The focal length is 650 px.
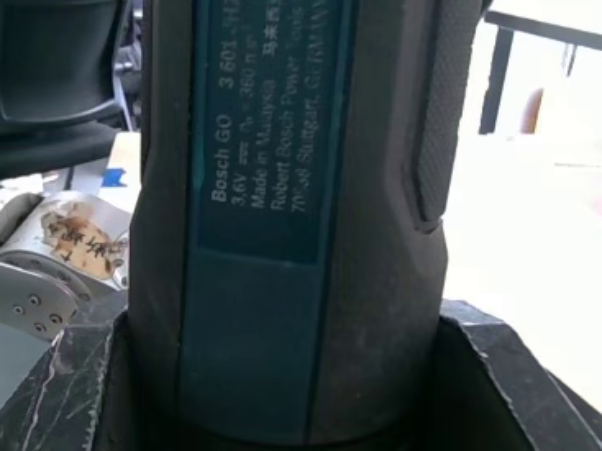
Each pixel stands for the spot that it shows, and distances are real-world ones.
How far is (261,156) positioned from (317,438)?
1.26 inches

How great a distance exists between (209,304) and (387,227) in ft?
0.066

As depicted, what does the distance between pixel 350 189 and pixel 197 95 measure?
18mm

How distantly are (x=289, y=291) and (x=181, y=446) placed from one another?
0.083ft

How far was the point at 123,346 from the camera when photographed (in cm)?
7.7

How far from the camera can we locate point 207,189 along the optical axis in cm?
6.5

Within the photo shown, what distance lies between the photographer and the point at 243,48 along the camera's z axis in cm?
6.1

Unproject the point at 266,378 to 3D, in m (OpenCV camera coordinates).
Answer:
(-0.004, 0.016, 0.069)

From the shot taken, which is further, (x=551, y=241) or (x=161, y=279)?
(x=551, y=241)

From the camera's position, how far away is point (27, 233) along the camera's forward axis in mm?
241

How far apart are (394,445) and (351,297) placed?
22 millimetres

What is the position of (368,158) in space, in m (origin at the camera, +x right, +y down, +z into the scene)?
(0.006, -0.006, 0.063)

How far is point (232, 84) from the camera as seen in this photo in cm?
6.2

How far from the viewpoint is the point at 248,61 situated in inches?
2.42

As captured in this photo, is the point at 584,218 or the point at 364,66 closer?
the point at 364,66

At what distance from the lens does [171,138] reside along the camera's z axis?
0.214 ft

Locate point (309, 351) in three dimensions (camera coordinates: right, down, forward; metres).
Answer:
(0.001, 0.013, 0.068)

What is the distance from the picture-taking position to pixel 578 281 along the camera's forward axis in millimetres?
427

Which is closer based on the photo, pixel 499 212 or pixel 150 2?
pixel 150 2

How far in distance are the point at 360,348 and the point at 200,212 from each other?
0.022 m

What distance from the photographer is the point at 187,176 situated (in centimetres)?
6.5
